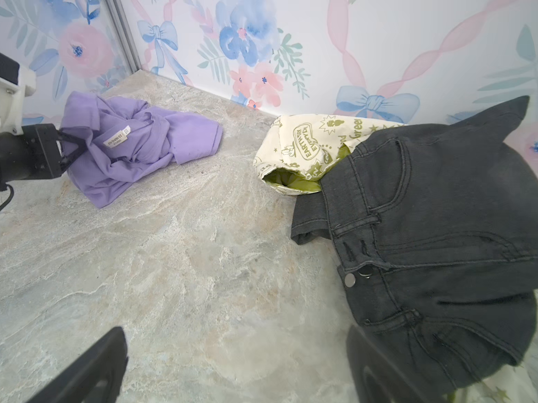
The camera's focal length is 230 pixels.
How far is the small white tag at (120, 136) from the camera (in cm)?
41.9
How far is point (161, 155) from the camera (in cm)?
47.0
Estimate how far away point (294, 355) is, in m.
0.290
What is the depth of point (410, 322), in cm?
24.3
